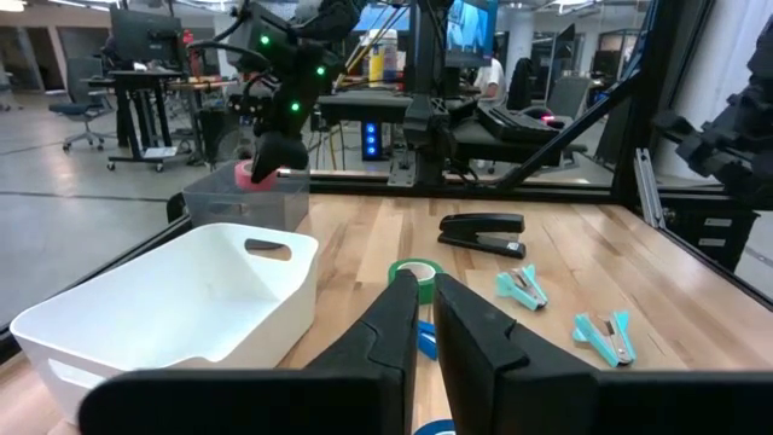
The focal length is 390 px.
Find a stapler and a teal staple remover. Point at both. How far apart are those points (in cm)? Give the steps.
Stapler: pixel (463, 227), depth ≈ 56.3 cm
Teal staple remover: pixel (610, 342), depth ≈ 37.0 cm
Difference across the image ≈ 15.0 cm
Depth difference = 56.3 - 37.0 = 19.3 cm
Distance = √(difference across the image² + depth difference²) = √(15.0² + 19.3²) = 24.4 cm
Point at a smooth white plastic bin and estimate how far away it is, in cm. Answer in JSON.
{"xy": [202, 306], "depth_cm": 38.7}
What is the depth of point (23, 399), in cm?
29.9
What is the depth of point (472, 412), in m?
0.072
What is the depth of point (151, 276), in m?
0.342
